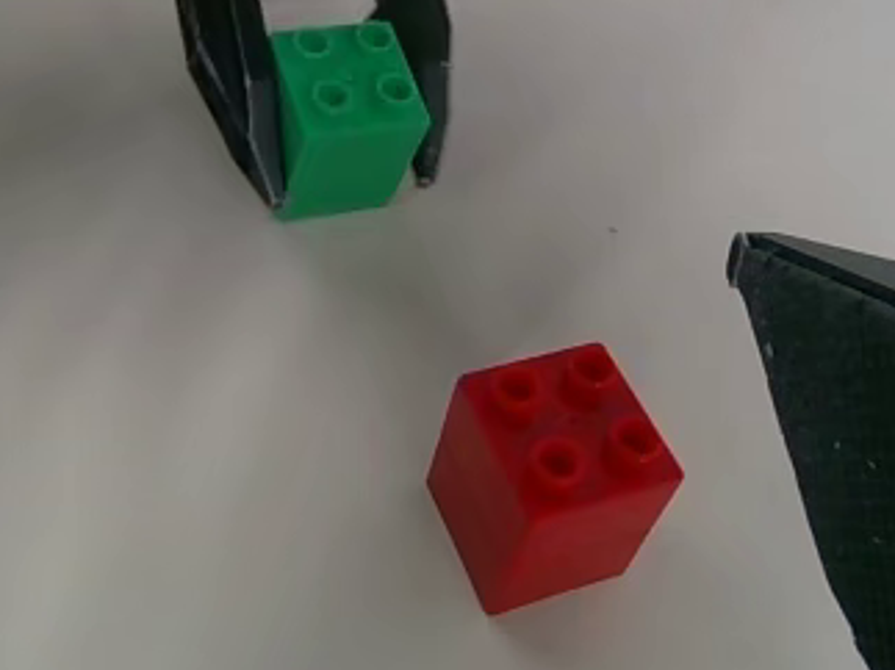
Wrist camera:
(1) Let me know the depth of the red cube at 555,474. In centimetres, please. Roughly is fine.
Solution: It's 18 centimetres away.
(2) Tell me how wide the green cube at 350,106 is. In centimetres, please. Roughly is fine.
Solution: About 3 centimetres, judging by the image.
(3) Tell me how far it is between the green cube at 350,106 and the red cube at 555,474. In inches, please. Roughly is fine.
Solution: I'd say 4 inches.
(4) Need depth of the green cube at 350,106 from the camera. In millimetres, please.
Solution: I'd estimate 251 millimetres.
